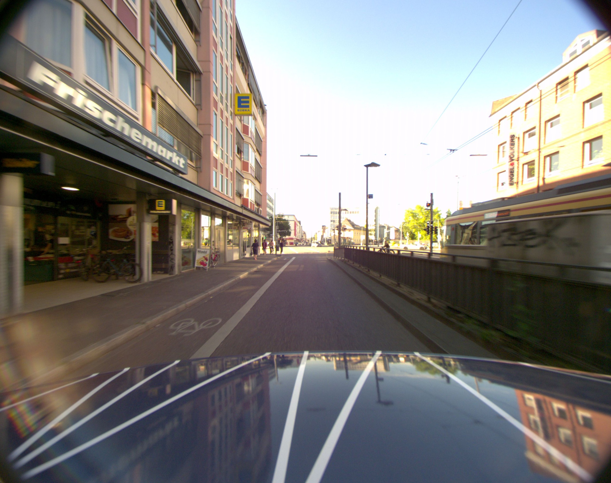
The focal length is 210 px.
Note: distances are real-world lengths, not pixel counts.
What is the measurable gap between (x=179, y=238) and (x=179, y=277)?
164 cm

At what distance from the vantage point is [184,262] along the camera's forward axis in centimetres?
1011

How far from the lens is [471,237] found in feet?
39.5

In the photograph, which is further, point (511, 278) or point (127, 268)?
point (127, 268)

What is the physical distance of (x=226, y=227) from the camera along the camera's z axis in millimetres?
13780

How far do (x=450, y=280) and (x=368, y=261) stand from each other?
186 inches

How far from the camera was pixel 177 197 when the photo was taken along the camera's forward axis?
23.9ft

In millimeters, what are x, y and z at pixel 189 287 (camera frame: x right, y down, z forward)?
(-4044, 1512, 7384)

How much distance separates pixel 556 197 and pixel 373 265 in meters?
6.43

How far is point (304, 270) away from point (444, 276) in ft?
28.5

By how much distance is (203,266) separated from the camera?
1013 cm

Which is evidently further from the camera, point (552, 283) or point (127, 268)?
point (127, 268)

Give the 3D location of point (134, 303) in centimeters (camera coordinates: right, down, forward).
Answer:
(-451, 155, 562)

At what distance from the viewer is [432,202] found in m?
22.3

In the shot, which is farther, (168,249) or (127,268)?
(168,249)

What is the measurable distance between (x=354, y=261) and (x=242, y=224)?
10.1 meters

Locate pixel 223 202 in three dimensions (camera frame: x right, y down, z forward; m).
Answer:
(-4.14, -2.02, 10.63)

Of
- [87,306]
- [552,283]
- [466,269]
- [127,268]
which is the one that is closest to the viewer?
[552,283]

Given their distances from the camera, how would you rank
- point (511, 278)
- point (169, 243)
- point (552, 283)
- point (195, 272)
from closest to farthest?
point (552, 283) < point (511, 278) < point (169, 243) < point (195, 272)

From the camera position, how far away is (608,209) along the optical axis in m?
5.70

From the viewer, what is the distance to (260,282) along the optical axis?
8.83m

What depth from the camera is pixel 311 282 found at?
28.3ft

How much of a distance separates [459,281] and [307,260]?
48.7 feet
